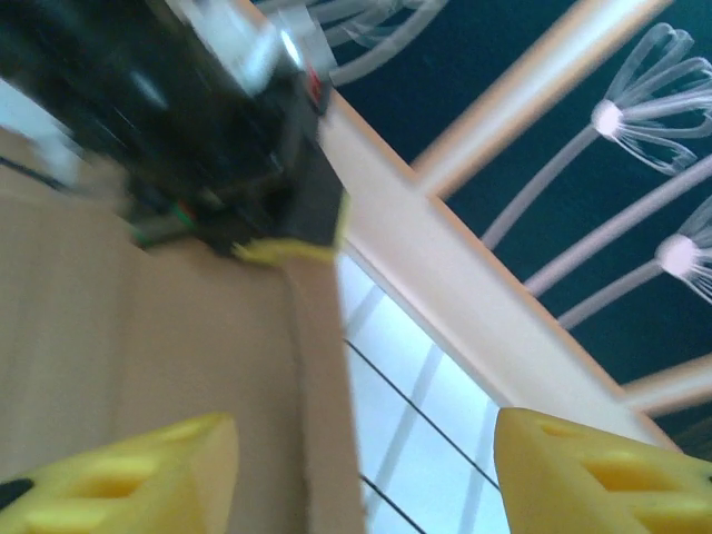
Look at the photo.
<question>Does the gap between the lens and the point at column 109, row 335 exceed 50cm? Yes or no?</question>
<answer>No</answer>
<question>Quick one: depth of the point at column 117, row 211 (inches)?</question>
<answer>About 14.2in</answer>
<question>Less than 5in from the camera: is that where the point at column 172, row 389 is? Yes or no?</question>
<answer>No</answer>
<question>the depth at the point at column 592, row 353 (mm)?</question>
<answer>About 495mm</answer>
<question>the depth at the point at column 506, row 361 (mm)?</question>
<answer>About 544mm</answer>
